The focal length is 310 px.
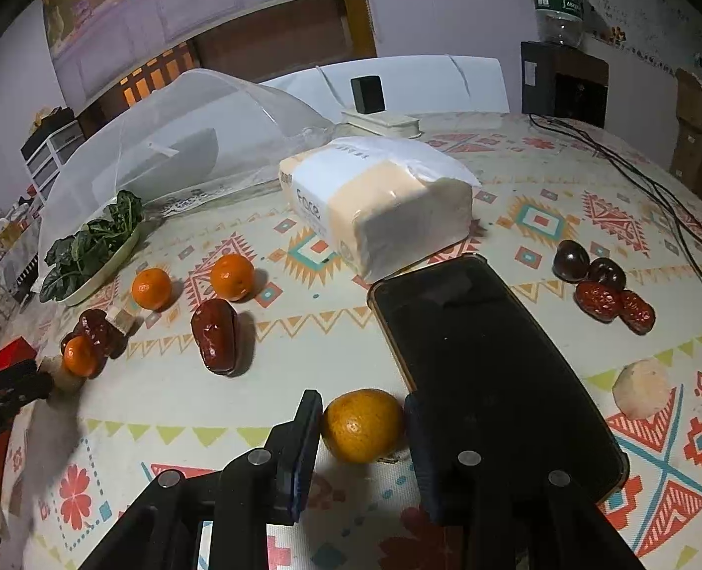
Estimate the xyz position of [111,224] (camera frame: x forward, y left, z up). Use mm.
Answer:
(303, 311, 90)

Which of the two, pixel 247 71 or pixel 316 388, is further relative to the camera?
pixel 247 71

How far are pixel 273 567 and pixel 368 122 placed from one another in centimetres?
52.3

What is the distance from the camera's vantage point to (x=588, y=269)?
0.153m

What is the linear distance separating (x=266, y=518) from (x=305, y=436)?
0.098 ft

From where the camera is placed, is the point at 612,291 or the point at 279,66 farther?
the point at 279,66

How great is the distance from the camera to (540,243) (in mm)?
197

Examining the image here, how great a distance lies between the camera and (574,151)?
33.0 centimetres

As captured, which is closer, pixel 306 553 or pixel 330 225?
pixel 306 553

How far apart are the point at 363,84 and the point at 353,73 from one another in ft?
1.134

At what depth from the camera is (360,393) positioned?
4.30 inches

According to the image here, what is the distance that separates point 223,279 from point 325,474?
0.140 m

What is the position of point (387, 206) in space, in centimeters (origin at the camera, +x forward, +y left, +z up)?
(16.1, -1.9, 4.3)

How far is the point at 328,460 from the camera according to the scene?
12.0 cm

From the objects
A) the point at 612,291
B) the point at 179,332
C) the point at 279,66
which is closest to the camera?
the point at 612,291

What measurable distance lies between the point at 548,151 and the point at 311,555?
484 millimetres

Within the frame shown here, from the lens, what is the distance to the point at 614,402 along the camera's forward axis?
0.340 ft

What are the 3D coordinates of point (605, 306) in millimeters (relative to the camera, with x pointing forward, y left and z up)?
(132, -148, -8)

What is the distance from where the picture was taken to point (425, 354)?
138 mm

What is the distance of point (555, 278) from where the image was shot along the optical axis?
17.0cm

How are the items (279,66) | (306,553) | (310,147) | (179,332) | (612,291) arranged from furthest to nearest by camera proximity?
(279,66) → (310,147) → (179,332) → (612,291) → (306,553)

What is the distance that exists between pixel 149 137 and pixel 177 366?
0.399 metres

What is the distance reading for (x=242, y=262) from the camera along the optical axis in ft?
0.661
